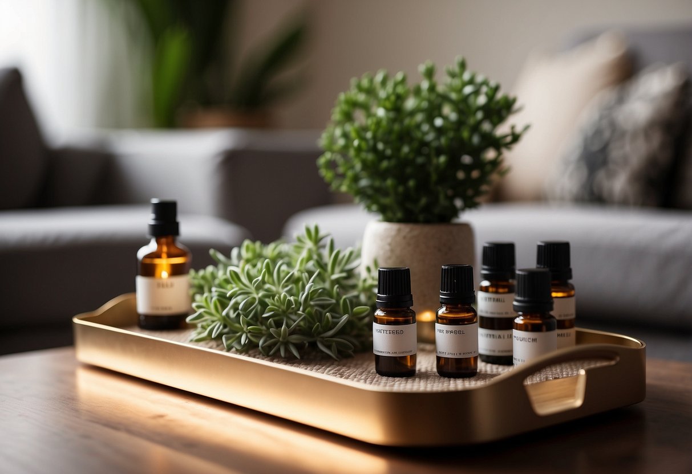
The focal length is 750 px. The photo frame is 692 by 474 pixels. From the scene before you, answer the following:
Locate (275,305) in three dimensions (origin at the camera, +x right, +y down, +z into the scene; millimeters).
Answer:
(-66, 65, 708)

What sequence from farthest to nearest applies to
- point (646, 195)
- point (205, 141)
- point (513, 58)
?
point (513, 58) > point (205, 141) > point (646, 195)

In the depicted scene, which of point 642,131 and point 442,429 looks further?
point 642,131

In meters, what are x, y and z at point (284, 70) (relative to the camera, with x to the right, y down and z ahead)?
(-0.30, -0.83, 3.73)

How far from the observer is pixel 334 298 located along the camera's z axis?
0.76 meters

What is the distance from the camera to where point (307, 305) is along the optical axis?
28.2 inches

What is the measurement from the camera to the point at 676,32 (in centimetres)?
200

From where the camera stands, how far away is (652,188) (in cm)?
174

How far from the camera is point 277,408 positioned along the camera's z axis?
63 cm

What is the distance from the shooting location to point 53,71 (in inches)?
120

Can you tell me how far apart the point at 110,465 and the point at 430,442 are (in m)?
0.23

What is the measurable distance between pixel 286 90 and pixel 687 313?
2.16m

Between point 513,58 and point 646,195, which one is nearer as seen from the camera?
point 646,195

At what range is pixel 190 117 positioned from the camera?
313 cm

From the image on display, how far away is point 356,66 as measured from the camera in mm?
3531

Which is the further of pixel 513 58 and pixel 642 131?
pixel 513 58

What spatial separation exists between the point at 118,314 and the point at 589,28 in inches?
80.1

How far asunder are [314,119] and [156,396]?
122 inches

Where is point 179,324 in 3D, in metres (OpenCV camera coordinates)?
(-0.19, 0.10, 0.88)

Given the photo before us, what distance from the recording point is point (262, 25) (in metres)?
3.68

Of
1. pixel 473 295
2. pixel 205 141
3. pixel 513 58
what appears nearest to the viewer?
pixel 473 295

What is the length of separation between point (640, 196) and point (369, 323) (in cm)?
116

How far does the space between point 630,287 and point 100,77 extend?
2.44 metres
